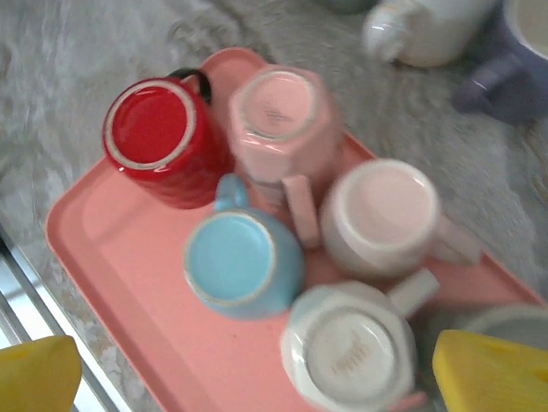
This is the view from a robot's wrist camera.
Operator: Going sideways from the left border of the picture to the light blue handle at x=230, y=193, would the path cross the white mug at x=421, y=28's horizontal position?
Robot: No.
Operator: A curtain drawn across the picture starting from the right side would cover which first, the light blue handle or the white mug at x=421, y=28?
Robot: The white mug.
Operator: Turn the image a quarter turn counterclockwise. Which of the purple mug at x=507, y=88 or the light blue handle would then be further right?
Robot: The light blue handle.
